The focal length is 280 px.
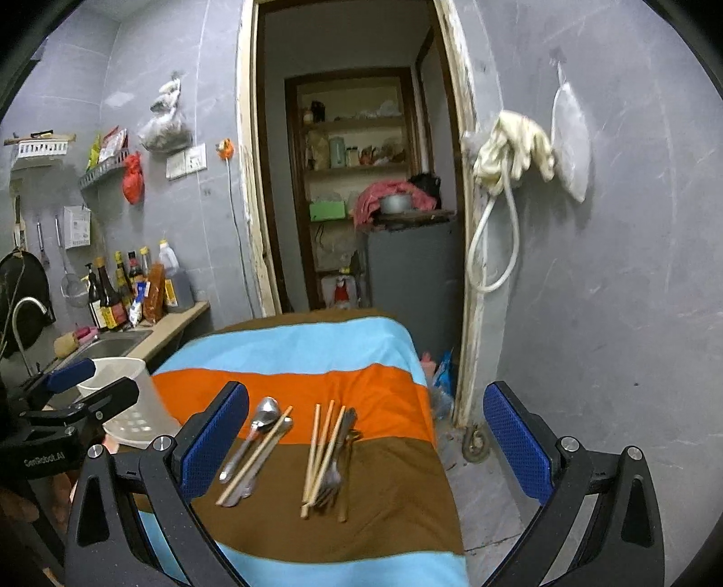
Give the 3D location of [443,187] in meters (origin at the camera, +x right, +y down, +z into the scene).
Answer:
(0.502, -0.739, 1.592)

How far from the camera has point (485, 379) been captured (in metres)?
1.044

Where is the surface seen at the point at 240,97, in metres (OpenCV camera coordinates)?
(-0.401, -0.676, 0.653)

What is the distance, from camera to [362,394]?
408 millimetres

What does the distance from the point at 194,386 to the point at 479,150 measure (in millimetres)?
896

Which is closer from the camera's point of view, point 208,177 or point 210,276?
point 208,177

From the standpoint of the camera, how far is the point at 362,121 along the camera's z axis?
178.6cm

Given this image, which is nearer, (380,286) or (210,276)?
(210,276)

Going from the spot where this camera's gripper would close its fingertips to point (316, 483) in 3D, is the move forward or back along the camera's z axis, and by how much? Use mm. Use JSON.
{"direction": "forward", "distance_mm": 104}

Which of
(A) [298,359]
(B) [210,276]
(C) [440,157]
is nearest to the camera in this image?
(A) [298,359]

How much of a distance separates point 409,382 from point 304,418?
0.611 ft

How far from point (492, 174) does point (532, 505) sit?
105.1 cm

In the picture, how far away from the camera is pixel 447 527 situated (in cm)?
20.8

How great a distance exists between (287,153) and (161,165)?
1283 mm

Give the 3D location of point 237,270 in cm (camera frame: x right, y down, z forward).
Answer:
(-42.4, -11.6, 86.5)

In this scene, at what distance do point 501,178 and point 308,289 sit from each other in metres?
1.789

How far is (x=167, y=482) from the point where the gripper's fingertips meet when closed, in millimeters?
98

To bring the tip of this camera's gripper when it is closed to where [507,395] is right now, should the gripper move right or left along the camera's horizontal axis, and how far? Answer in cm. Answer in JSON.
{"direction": "right", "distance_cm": 5.2}

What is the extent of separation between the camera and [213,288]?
882 millimetres

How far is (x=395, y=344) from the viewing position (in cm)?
52.3

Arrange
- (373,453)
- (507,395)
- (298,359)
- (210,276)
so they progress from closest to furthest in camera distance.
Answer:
(507,395) → (373,453) → (298,359) → (210,276)

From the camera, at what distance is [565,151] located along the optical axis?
39.3 cm

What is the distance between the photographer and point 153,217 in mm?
772

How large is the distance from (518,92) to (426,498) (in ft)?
3.152

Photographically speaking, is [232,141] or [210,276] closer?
[232,141]

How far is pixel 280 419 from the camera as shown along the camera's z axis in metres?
0.356

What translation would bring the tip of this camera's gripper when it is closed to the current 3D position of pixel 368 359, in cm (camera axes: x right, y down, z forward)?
(0.8, 5.9, 35.4)
